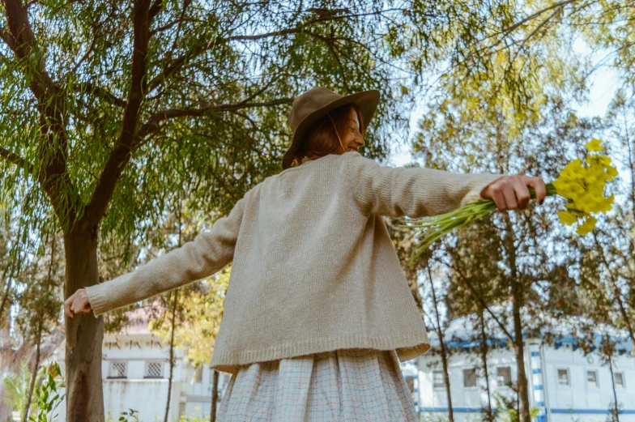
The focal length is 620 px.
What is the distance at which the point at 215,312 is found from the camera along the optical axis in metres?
9.58

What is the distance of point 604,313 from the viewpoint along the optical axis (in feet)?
27.2

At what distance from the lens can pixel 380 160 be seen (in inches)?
199

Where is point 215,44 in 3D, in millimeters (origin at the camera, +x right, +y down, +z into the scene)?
(-631, -1022, 3832)

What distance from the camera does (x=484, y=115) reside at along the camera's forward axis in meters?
7.89

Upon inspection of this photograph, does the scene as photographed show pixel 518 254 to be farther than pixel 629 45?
Yes

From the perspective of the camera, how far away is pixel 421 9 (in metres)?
4.52

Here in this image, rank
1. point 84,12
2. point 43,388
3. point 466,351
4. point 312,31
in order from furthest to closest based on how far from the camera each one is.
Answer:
point 466,351, point 43,388, point 312,31, point 84,12

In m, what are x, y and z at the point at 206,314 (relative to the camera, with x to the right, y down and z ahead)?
(-1.72, 1.60, 9.62)

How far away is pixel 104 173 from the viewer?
4047mm

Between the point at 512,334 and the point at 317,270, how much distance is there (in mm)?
8716

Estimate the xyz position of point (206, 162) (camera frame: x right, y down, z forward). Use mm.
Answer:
(-756, -330, 4227)

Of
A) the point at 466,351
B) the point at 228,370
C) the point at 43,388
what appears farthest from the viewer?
the point at 466,351

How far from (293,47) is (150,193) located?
4.60ft

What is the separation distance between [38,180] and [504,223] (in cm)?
610

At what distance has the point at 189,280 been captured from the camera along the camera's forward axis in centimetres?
202

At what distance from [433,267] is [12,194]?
247 inches

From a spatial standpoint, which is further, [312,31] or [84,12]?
[312,31]

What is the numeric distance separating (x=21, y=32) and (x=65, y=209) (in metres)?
1.09

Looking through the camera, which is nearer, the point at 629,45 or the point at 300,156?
the point at 300,156

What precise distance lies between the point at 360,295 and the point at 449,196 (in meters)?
0.37

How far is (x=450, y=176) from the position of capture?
1504 mm

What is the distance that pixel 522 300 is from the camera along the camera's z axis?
26.8ft
